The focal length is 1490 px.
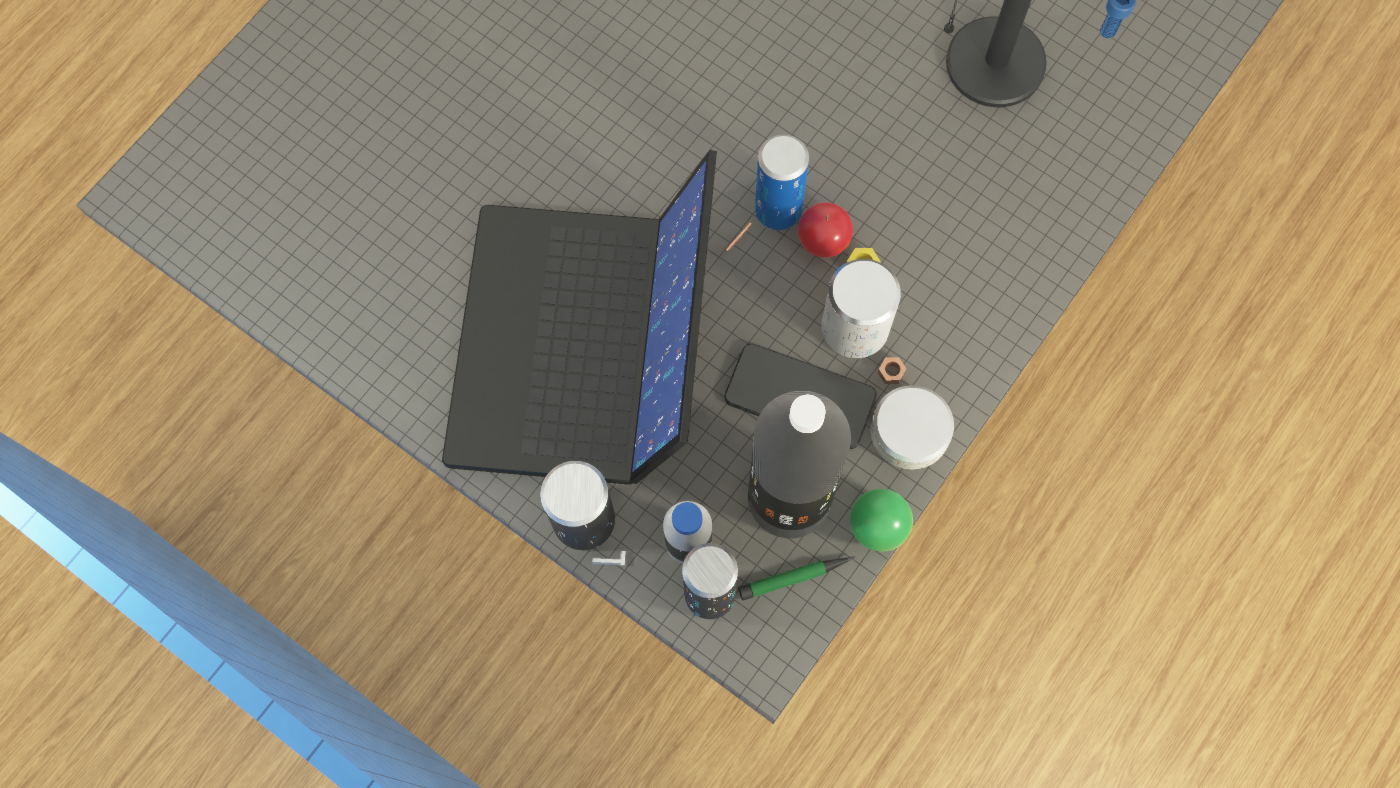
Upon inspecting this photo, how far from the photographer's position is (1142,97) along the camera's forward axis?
1.711 m

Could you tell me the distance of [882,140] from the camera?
169.6cm

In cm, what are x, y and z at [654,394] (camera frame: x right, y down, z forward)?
(-4.7, 0.1, 152.3)

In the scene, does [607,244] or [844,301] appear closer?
[844,301]

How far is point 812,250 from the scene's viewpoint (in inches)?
63.84

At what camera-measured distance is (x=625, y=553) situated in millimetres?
1546

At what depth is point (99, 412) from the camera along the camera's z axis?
2.291 metres

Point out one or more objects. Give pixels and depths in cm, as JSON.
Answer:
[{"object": "can", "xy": [860, 308], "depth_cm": 151.6}]

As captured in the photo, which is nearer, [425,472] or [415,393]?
[415,393]

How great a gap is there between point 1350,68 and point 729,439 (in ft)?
4.857

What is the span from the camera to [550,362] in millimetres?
1604

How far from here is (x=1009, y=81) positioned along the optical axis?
67.03 inches

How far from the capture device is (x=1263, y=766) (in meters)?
2.118

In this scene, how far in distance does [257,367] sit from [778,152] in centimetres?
110.7

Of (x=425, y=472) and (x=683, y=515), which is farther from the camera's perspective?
(x=425, y=472)

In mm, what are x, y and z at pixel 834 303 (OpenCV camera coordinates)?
(138, -93, 1520)

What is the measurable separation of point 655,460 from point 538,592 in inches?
31.07

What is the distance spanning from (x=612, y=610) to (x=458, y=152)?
789mm
